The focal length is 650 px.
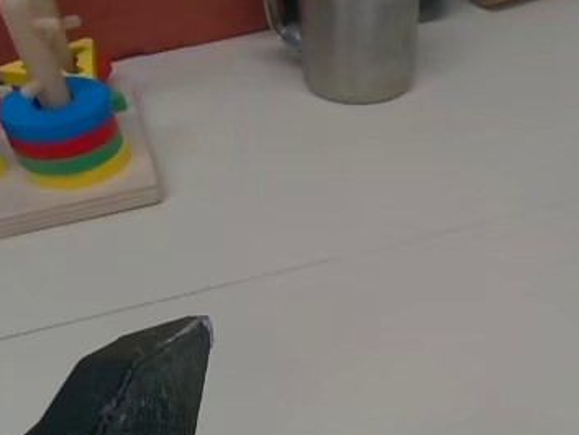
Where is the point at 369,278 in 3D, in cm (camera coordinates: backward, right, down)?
(-27.2, 3.4, 2.6)

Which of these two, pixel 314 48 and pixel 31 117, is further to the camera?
pixel 314 48

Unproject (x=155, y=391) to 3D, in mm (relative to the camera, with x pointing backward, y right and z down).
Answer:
(-80, -16, 21)

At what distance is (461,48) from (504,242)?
216 millimetres

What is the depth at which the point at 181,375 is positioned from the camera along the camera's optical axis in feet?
0.298

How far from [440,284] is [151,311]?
11.9 centimetres

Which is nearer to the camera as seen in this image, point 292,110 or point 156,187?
point 156,187

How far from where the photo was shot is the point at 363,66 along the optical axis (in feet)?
1.251

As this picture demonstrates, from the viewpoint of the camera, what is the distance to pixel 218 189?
33.7 centimetres

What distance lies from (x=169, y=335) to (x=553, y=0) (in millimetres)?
526

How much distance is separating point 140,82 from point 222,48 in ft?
0.212

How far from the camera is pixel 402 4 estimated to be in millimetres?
370

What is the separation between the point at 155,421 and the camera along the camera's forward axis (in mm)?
79

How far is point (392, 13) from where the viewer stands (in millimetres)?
368

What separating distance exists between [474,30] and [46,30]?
0.958ft

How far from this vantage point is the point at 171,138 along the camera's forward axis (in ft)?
1.245

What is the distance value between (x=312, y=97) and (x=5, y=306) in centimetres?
21.2

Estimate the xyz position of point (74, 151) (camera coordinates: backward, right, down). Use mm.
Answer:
(-320, -99, -30)

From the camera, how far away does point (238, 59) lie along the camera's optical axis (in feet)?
1.492

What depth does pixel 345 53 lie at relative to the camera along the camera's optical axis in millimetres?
380
